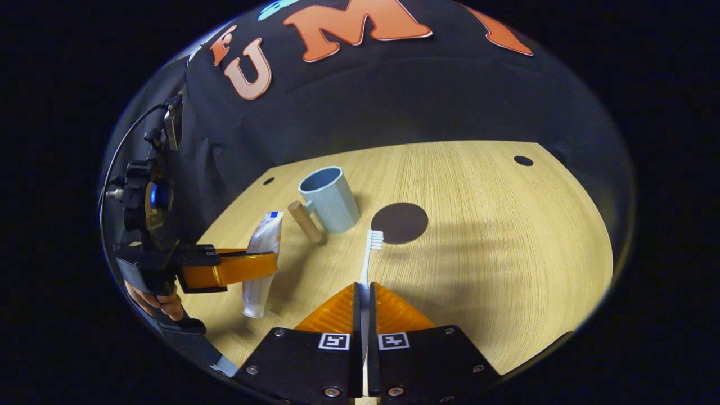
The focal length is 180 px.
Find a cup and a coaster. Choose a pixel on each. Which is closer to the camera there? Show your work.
Cup: at (330, 198), depth ≈ 25.5 cm
Coaster: at (400, 223), depth ≈ 28.3 cm
Depths: 25.5 < 28.3
Answer: cup
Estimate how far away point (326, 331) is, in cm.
7.2
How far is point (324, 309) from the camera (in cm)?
9.7
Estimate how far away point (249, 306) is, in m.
0.161
